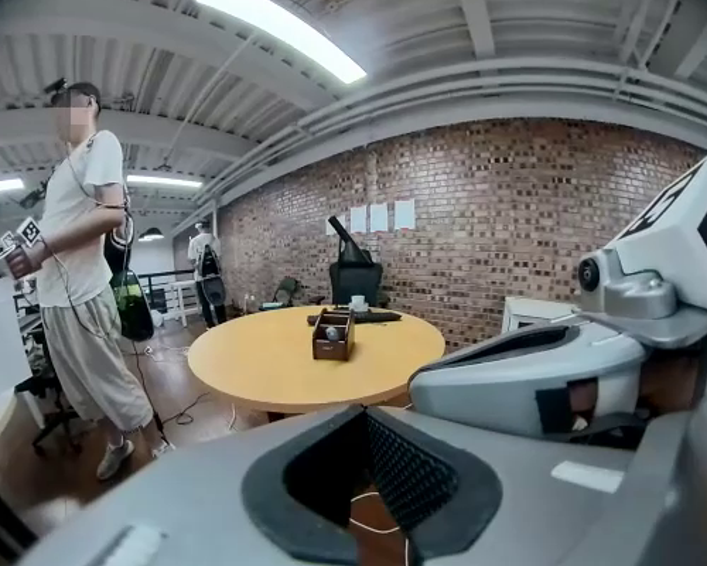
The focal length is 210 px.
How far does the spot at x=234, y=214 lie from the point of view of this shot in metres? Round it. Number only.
4.1
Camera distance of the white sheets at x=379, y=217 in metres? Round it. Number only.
2.3
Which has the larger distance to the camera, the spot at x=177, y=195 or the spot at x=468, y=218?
spot at x=177, y=195
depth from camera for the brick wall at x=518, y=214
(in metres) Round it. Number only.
1.5
